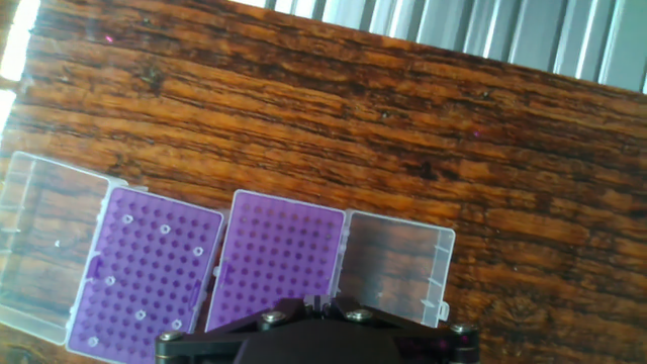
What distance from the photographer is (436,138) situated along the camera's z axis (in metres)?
0.378

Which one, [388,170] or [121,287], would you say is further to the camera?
[388,170]

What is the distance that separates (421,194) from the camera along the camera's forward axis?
0.377 metres

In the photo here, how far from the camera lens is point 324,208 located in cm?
33.0

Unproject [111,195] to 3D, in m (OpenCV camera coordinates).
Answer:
(-0.153, 0.013, 0.327)

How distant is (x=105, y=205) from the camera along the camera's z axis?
32.7cm

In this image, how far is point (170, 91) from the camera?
373mm

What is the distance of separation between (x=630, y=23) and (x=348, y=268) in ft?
1.032

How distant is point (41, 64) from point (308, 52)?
0.216 meters

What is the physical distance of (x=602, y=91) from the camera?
38.3 centimetres

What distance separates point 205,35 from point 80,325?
238 mm

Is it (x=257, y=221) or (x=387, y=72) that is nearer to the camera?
(x=257, y=221)

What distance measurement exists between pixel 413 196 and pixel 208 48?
0.208 meters

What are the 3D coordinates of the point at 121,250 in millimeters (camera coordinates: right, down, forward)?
(-145, 51, 325)

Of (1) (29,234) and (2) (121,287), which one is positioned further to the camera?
(1) (29,234)

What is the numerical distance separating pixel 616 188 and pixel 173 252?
357mm

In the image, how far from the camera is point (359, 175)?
0.376 m

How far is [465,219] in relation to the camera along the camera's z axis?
0.378 meters

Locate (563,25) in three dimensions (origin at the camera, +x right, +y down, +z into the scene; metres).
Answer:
(0.198, -0.127, 0.384)

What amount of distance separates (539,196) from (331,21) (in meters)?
0.225

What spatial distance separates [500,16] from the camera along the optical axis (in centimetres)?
38.3
